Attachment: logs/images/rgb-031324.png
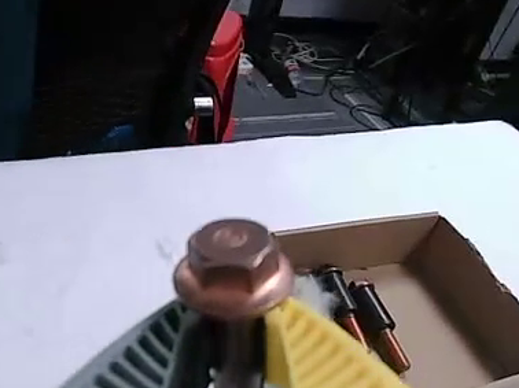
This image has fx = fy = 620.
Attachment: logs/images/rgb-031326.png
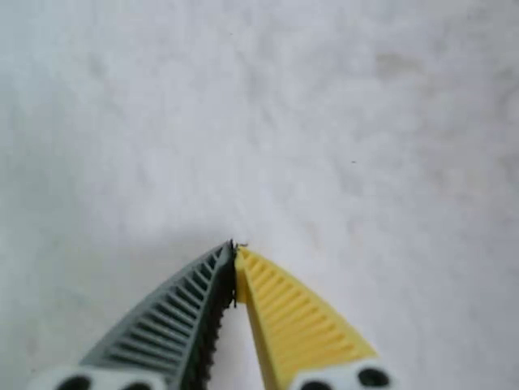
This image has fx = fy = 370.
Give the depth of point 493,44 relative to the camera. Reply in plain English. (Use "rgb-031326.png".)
It's roughly 139 mm from the lens.
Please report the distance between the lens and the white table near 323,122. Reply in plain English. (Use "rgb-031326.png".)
About 143 mm from the camera.
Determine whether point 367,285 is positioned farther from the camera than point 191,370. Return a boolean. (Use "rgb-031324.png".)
True
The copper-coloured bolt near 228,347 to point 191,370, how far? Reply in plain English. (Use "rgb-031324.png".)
roughly 12 mm
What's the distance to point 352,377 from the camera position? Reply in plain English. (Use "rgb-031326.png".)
The depth is 75 mm.
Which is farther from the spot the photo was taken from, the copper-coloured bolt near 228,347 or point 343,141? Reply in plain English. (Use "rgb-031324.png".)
point 343,141
